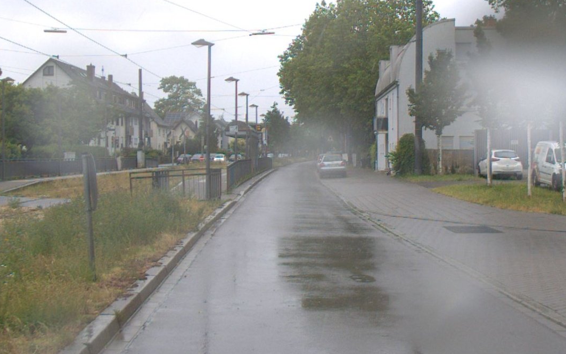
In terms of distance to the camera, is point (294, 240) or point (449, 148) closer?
point (294, 240)

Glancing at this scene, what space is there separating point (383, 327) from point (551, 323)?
4.96 ft

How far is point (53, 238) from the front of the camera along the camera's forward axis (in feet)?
37.3

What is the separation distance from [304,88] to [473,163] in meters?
31.3

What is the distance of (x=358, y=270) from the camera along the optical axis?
11.1 m

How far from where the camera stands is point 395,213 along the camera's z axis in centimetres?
2183

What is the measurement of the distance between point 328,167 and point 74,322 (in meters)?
47.1

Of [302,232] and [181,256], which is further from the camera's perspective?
[302,232]

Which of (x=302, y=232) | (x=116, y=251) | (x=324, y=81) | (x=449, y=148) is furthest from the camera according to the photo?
(x=324, y=81)

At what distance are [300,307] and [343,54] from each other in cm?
6943

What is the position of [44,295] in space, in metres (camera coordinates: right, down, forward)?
(-1.97, 0.93, 7.20)

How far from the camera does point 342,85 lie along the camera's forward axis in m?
74.0

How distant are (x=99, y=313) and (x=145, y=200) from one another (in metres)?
8.00

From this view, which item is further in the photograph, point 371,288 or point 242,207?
point 242,207

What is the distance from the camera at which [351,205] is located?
2623 centimetres

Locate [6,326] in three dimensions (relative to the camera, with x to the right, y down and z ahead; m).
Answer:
(-2.21, 1.14, 6.96)

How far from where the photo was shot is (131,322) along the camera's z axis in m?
7.77

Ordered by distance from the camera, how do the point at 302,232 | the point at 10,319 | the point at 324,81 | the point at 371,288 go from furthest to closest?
the point at 324,81 → the point at 302,232 → the point at 371,288 → the point at 10,319

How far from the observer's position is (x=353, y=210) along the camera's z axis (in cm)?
2420

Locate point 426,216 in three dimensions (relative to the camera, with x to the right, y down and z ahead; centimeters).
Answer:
(342, 90, 2044)

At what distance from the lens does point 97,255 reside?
371 inches

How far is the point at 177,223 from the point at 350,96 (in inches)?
2372

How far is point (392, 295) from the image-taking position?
926 centimetres
